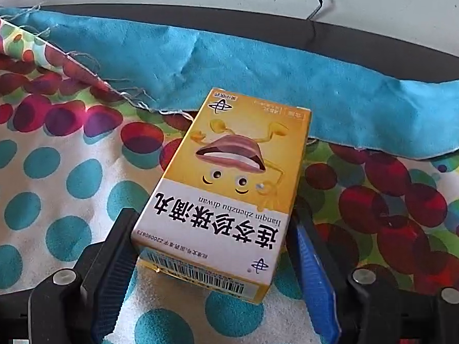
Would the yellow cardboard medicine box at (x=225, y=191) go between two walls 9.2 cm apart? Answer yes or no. yes
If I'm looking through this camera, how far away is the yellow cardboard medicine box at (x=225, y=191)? Approximately 114 mm.
